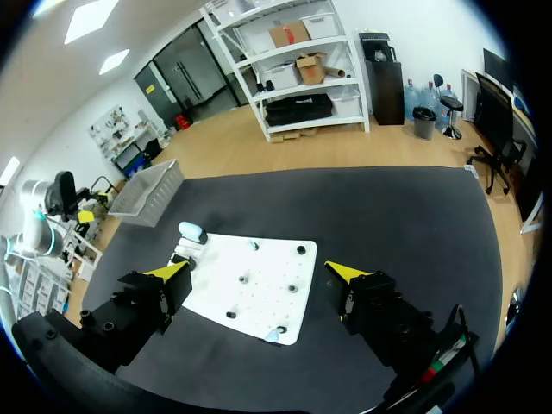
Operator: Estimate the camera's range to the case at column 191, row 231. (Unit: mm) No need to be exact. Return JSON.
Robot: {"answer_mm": 323}
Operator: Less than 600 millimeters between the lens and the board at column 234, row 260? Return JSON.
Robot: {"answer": true}
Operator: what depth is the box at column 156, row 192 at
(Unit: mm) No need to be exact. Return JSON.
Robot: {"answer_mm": 487}
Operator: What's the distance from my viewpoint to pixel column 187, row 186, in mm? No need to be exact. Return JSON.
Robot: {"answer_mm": 558}
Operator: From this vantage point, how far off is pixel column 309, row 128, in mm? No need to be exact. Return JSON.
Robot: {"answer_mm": 1925}
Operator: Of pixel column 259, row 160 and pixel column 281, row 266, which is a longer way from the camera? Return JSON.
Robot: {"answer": "pixel column 259, row 160"}
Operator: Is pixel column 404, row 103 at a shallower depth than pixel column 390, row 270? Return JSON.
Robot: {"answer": false}
